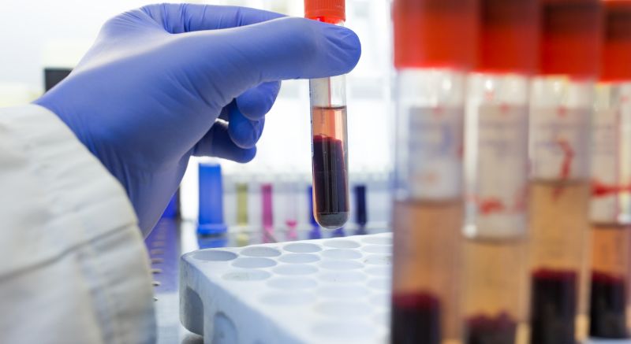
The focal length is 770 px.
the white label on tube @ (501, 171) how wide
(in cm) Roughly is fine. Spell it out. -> one centimetre
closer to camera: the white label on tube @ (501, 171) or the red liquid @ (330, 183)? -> the white label on tube
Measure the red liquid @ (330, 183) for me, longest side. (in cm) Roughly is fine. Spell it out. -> three centimetres
